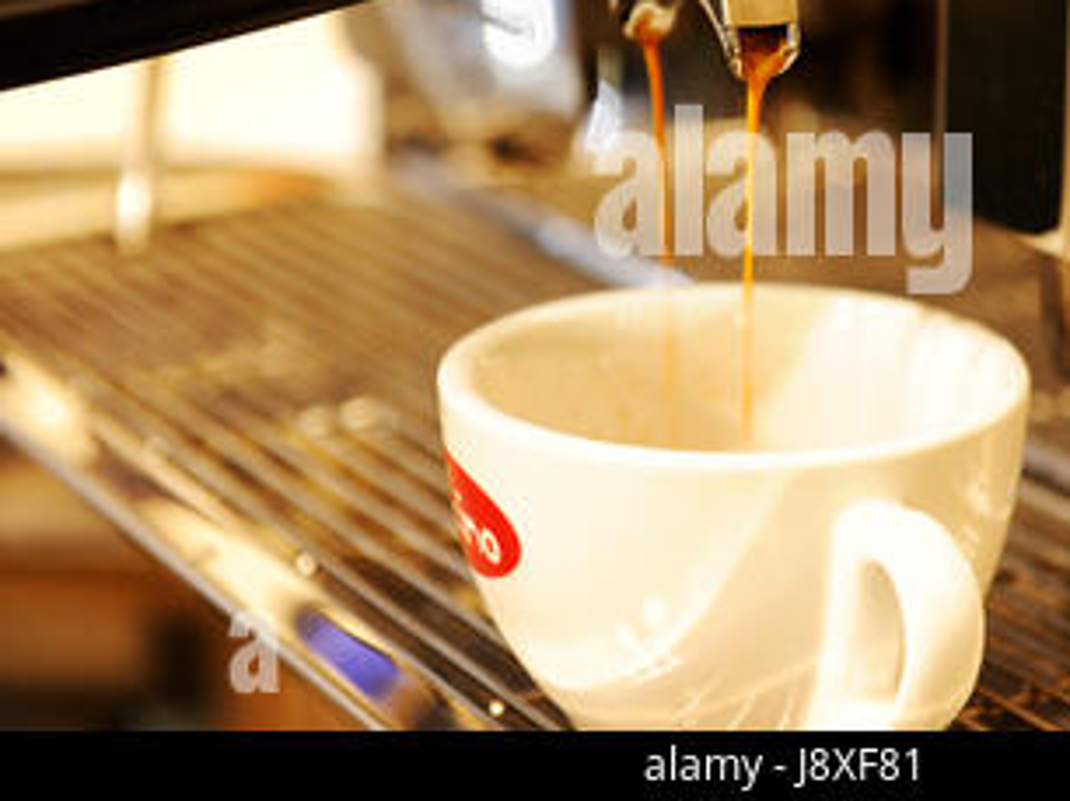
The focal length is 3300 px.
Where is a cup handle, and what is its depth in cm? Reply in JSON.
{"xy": [917, 620], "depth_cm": 49.8}
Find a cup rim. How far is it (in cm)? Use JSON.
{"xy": [704, 456], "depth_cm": 51.2}
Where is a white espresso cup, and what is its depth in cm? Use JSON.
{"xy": [739, 515], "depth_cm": 51.1}
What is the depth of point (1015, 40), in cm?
58.6
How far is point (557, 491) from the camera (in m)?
0.518
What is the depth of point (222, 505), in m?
0.668
